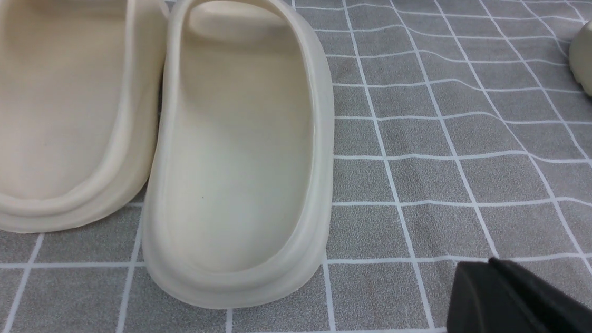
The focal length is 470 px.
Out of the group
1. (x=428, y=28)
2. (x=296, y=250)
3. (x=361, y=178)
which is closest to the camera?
(x=296, y=250)

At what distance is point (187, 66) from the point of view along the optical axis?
29.8 centimetres

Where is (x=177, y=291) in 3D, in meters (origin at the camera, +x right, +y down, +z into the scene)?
(-0.051, 0.054, 0.205)

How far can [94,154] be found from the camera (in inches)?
10.19

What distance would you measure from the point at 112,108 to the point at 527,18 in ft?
1.33

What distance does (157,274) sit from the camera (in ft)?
0.68

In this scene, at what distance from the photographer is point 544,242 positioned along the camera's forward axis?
266mm

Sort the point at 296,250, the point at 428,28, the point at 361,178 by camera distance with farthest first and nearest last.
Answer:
1. the point at 428,28
2. the point at 361,178
3. the point at 296,250

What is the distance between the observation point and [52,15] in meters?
0.33

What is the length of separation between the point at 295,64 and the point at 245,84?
0.153 ft

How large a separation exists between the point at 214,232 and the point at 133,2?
15.9 centimetres

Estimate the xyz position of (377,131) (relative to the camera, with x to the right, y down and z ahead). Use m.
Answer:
(0.055, -0.023, 0.323)

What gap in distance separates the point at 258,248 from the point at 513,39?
1.132 feet

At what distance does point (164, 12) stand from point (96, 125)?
0.341ft

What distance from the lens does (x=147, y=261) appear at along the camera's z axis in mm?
212

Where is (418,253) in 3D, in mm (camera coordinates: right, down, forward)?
(66, 46, 253)

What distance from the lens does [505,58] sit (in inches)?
16.29

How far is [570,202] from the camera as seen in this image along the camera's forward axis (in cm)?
29.1

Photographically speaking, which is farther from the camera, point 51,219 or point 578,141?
point 578,141

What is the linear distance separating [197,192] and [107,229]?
4.9cm

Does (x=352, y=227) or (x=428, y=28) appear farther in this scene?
(x=428, y=28)

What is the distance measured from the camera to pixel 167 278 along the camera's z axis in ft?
0.68

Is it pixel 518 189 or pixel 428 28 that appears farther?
pixel 428 28
